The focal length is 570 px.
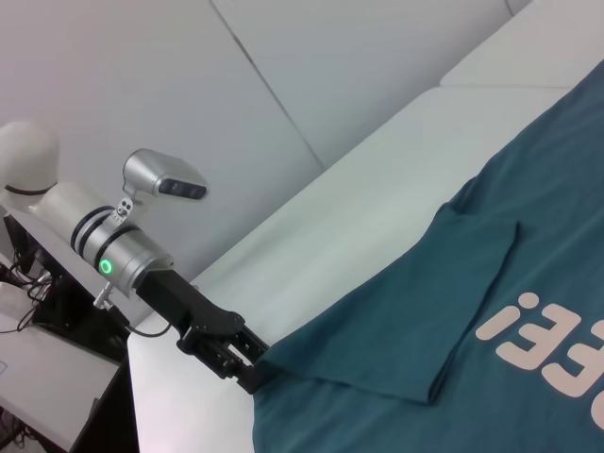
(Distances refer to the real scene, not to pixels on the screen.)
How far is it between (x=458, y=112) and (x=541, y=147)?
0.211 meters

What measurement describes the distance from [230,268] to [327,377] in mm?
357

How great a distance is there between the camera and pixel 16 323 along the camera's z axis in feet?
5.369

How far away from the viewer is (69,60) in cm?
77.7

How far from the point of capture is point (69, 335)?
5.562ft

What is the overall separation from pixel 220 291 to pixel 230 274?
3.2cm

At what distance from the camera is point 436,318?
45.9 cm

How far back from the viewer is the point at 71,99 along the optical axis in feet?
2.598

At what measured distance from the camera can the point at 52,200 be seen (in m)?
0.590

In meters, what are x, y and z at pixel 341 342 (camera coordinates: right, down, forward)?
(0.030, 0.100, 0.508)

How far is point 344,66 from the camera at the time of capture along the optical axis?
895 millimetres

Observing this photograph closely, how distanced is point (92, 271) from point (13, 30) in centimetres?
33.9

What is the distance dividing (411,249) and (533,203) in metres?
0.114

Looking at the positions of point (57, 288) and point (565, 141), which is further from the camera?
point (57, 288)

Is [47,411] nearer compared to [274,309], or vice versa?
[274,309]

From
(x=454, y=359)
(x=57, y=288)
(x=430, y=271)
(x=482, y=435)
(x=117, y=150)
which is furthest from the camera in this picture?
(x=57, y=288)

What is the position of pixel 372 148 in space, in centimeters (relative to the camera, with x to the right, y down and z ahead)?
(9.5, -11.9, 84.0)

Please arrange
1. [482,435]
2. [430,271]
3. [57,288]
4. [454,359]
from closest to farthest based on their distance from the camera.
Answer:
[482,435], [454,359], [430,271], [57,288]

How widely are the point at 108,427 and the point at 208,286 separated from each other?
344 millimetres

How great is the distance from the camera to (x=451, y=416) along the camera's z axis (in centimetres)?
38.2

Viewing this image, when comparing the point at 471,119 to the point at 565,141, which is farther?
the point at 471,119

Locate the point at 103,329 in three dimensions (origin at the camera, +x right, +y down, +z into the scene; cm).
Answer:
(-61.2, 30.1, 172.6)

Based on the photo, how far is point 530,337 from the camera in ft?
1.286
